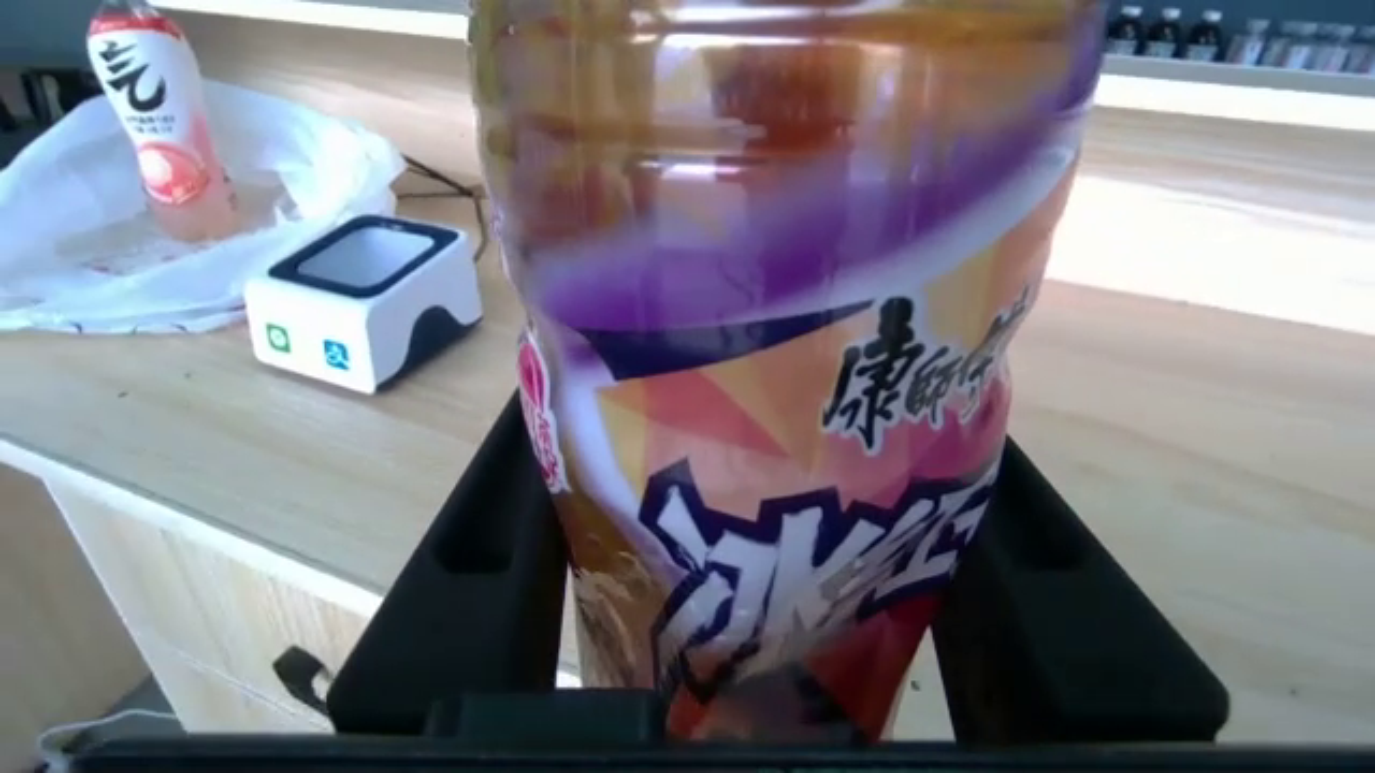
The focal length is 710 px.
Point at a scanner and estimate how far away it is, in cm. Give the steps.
Location: (362, 301)
Endpoints: (266, 364), (466, 239)
Apparent size = sqrt((466 - 266)^2 + (364 - 239)^2) = 236 px
Physical size: about 14.0 cm
Distance = focal length * physical size / apparent size = 710 * 14.0 / 236 = 42.1 cm
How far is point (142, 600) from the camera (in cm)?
40.5
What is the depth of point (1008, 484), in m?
0.09
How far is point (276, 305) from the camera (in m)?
0.40
